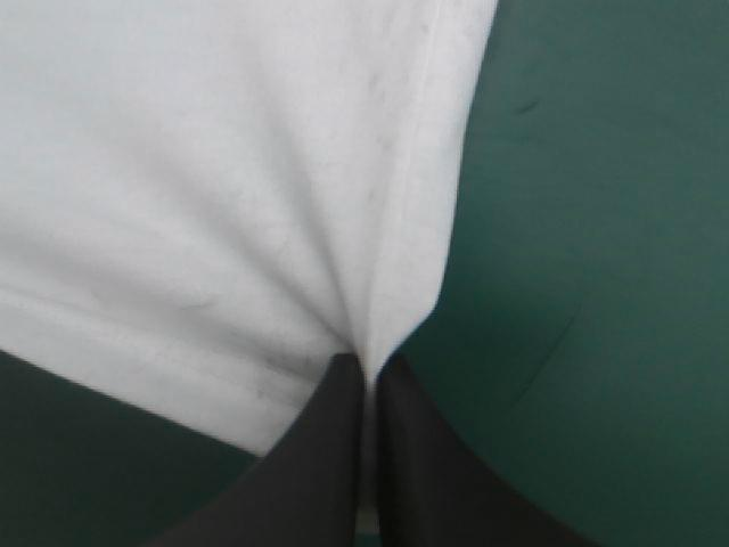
Determine the distance from point (533, 458) to point (453, 339).
(A) 24 mm (B) 86 mm (C) 45 mm (D) 164 mm
C

Determine the distance from point (55, 475) to point (428, 480).
(A) 345 mm (B) 180 mm
B

Determine the distance from point (424, 362) to point (641, 530).
(A) 158 mm (B) 293 mm (C) 85 mm (D) 545 mm
C

distance from camera to point (453, 339)?
(A) 794 mm (B) 178 mm (C) 85 mm (D) 376 mm
B

Quick one: point (428, 480) nearer the lens than point (533, 458)?
(A) Yes (B) No
A

How much distance separates the camera from point (55, 475)?
(A) 31 mm (B) 201 mm (C) 108 mm (D) 58 mm
B

